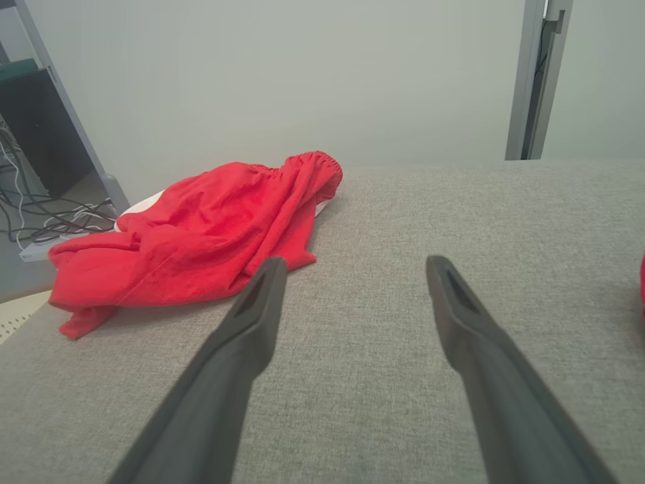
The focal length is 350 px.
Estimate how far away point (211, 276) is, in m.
0.240
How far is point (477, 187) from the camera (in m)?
0.352
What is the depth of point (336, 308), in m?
0.230
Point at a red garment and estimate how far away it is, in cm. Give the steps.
Location: (230, 218)
Edge pixels: (51, 293), (335, 191)
Apparent size = sqrt((335 - 51)**2 + (293 - 191)**2) = 302 px
Real size ~ 22.4 cm
Distance from the camera = focal length * real size / apparent size = 350 * 22.4 / 302 = 26.0 cm
